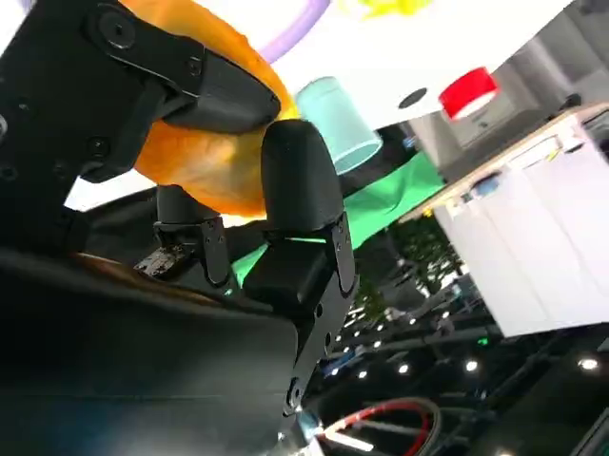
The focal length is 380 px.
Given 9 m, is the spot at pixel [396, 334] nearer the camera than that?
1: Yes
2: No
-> 1: Yes
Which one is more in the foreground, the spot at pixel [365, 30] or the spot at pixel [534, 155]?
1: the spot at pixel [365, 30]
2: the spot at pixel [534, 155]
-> 1: the spot at pixel [365, 30]
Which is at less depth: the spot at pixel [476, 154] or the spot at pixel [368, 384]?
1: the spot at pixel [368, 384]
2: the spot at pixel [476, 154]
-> 2: the spot at pixel [476, 154]
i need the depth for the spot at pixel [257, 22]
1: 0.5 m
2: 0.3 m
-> 2: 0.3 m
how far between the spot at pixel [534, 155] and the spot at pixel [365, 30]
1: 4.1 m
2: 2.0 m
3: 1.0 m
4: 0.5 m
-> 2: 2.0 m
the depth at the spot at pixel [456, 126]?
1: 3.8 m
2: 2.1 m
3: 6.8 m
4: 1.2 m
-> 2: 2.1 m
